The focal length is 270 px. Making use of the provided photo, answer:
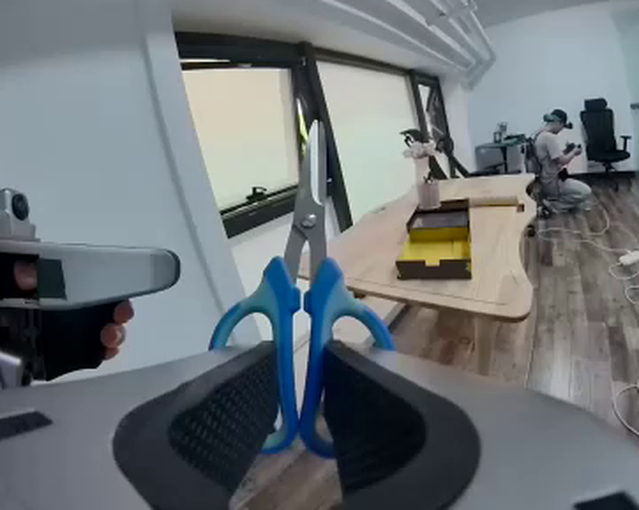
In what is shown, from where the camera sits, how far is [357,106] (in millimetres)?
1886

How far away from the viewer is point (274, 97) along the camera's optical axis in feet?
4.610

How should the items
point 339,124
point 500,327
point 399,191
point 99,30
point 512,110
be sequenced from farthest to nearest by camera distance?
point 512,110, point 399,191, point 339,124, point 500,327, point 99,30

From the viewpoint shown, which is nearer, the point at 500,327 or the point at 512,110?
the point at 500,327

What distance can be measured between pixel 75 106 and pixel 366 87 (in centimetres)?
210.3

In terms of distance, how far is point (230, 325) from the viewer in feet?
0.383

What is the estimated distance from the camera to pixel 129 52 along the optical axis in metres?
0.530

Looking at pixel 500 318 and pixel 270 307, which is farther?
pixel 500 318

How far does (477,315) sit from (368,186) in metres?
1.650

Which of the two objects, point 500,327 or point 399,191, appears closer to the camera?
point 500,327

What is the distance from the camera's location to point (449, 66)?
2.653m

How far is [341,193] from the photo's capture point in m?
1.633

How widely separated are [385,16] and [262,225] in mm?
1774

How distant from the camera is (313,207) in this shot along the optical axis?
130mm

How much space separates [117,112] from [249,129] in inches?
34.31

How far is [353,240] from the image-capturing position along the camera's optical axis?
3.545ft

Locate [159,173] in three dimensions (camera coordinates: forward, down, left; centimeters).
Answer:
(67.7, -22.8, 46.9)

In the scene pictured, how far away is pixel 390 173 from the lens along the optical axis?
231.1 cm

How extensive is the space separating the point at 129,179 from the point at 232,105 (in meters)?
0.850

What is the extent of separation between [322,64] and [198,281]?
1.656 meters

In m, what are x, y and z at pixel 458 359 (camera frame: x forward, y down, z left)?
(1.300, 0.554, -0.715)

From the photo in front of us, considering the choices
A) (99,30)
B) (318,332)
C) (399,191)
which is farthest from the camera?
(399,191)

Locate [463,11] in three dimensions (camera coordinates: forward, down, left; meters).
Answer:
(1.425, -1.834, -1.178)
